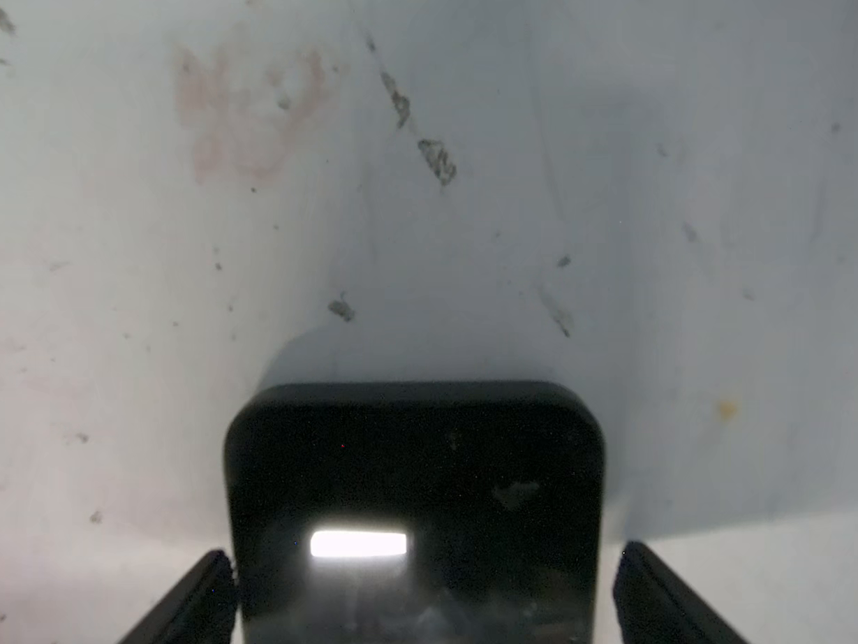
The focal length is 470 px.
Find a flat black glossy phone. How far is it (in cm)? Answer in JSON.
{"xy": [416, 465], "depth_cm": 9.1}
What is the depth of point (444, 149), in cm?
8.8
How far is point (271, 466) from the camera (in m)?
0.091
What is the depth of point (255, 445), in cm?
9.0
